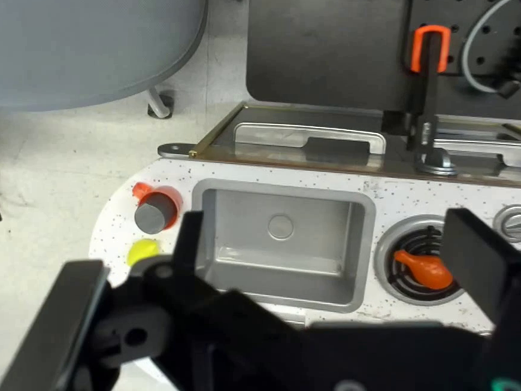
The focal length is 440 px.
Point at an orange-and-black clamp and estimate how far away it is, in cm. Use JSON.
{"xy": [432, 35], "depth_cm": 36.2}
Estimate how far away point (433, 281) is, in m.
0.567
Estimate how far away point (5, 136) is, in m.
1.268
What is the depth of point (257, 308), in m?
0.092
